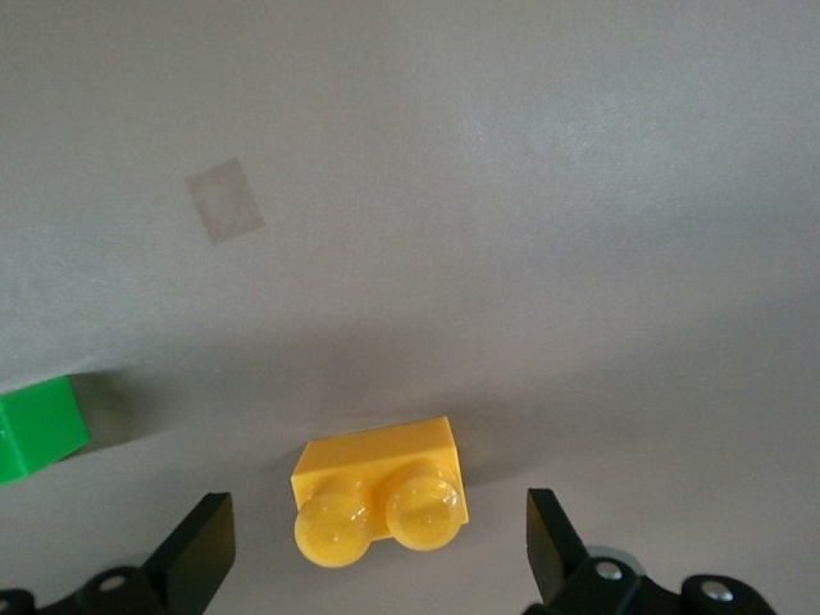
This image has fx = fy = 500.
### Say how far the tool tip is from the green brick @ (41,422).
13.6 centimeters, roughly.

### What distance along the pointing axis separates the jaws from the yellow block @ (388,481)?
1.8 centimeters in the pointing direction.

